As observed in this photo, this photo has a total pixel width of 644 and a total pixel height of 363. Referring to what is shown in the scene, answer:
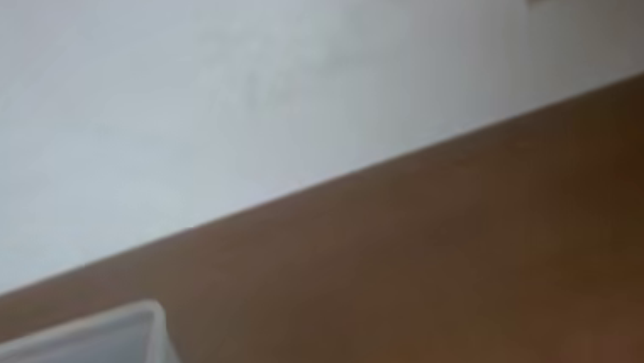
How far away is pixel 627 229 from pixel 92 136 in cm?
53.6

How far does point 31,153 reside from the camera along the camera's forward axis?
60.5 cm

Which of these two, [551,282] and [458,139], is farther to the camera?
[458,139]

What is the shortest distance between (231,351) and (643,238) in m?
0.34

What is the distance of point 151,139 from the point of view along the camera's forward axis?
0.62m

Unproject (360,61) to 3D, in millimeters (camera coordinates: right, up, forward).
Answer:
(42, 133, 624)

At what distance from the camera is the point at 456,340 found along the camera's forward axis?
0.40 meters

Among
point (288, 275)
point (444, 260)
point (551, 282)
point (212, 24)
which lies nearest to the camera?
point (551, 282)

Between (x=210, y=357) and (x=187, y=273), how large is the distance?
0.14m

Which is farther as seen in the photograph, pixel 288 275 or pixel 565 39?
pixel 565 39

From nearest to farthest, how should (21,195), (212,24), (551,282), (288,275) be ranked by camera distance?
(551,282) < (288,275) < (212,24) < (21,195)

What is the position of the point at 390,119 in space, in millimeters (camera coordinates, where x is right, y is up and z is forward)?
(80, 72, 659)

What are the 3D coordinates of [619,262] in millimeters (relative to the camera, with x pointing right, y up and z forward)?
(223, -61, 420)

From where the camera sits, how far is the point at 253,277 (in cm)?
54.2

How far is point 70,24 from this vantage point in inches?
21.94

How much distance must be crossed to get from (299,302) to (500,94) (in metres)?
0.36

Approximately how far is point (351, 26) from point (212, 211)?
272 mm

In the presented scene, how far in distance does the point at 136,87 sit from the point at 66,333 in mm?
306

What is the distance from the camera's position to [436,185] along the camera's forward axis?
1.945ft

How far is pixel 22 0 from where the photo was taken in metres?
0.54

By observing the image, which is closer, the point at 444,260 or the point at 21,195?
the point at 444,260

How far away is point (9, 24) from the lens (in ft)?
1.80

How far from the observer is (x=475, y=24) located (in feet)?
2.06
